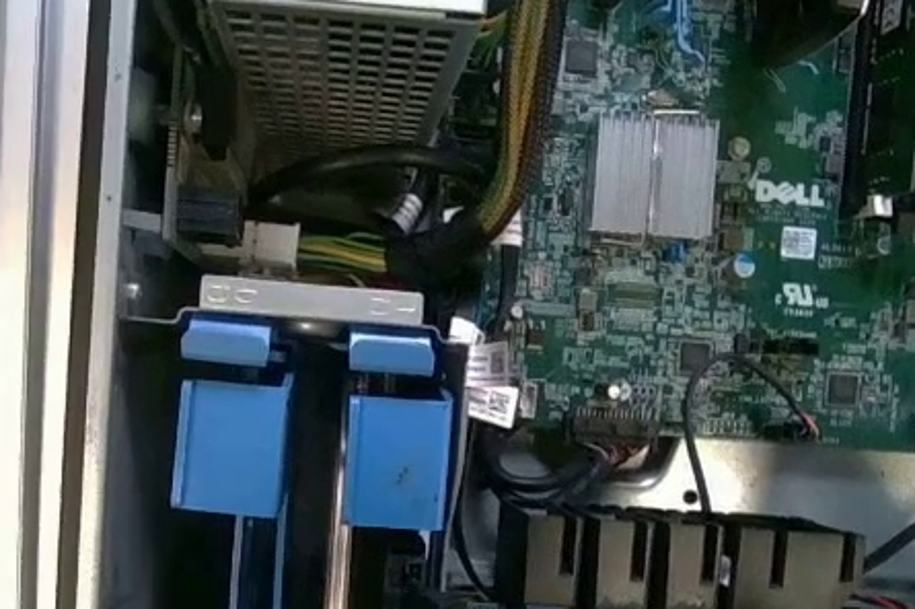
Input: Distance between the disk at (332, 599) and the silver heatsink at (652, 173) please
No need to be exact.
Output: 20 cm
Input: Does the grey metal bracket or the silver heatsink sit farther from the camera?
Output: The silver heatsink
Input: What width must the gripper clear to close on the silver heatsink? No need to be exact.
Output: 4 cm
Input: Depth of the disk from the viewer? No need to be exact.
Output: 17 cm
